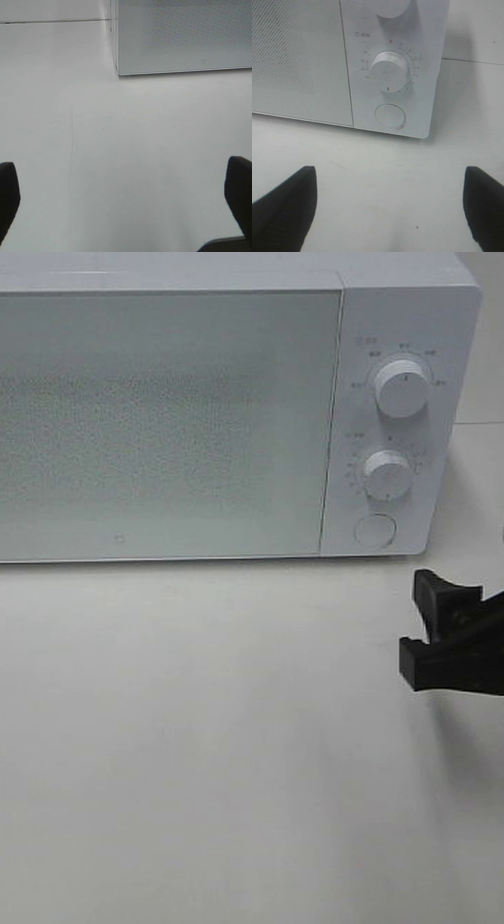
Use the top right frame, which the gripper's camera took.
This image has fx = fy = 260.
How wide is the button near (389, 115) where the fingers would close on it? 3.6 centimeters wide.
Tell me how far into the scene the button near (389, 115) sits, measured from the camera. 30.2 centimeters, roughly.
